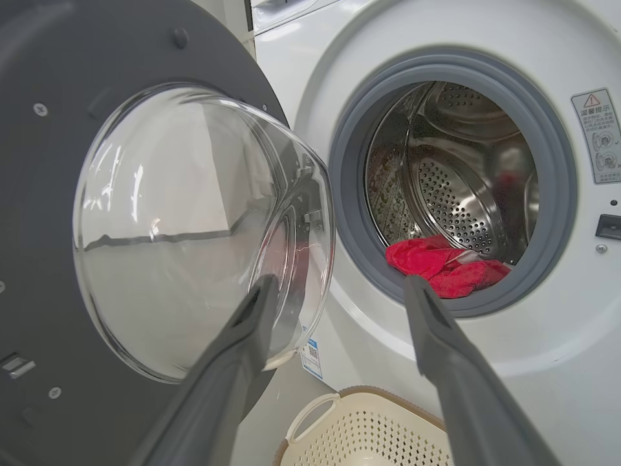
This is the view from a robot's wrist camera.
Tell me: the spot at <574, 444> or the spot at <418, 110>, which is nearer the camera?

the spot at <574, 444>

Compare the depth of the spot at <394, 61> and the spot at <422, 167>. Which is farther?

the spot at <422, 167>

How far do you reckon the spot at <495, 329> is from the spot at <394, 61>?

353 mm

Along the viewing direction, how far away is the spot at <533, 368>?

335 mm

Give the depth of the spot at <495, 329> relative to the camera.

376 mm

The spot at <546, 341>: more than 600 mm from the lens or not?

no

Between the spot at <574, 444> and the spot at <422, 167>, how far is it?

633 mm

